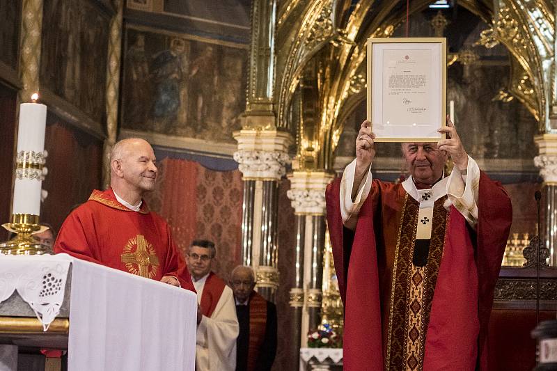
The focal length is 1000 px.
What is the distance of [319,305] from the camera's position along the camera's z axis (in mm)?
15070

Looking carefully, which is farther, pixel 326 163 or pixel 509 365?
pixel 326 163

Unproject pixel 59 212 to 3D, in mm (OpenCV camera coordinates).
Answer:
(-2835, 351, 12922)

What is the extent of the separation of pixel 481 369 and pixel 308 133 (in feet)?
35.9

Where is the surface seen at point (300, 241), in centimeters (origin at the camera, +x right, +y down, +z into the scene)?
(34, 88, 1560)

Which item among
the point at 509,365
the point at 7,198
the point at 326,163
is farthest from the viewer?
the point at 326,163

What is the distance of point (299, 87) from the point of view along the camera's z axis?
51.7 ft

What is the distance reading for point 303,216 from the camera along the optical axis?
1577 centimetres

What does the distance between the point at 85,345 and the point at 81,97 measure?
34.1 ft

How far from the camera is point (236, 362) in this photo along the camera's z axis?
31.2 feet

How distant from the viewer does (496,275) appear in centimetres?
523

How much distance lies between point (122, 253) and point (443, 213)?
1803mm

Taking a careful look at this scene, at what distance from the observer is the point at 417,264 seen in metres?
5.50

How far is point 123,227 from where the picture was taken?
563cm

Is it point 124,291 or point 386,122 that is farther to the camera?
point 386,122

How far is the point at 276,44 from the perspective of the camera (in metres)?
12.6

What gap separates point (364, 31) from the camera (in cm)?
1605

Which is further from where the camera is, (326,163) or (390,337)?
(326,163)

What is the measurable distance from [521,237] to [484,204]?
1258 cm

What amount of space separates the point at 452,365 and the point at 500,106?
14.0 m

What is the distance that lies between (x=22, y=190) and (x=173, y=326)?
1.03 m

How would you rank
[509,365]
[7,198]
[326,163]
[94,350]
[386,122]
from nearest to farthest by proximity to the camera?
[94,350] → [386,122] → [509,365] → [7,198] → [326,163]

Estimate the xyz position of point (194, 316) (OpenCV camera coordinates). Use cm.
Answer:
(-41, 63, 484)
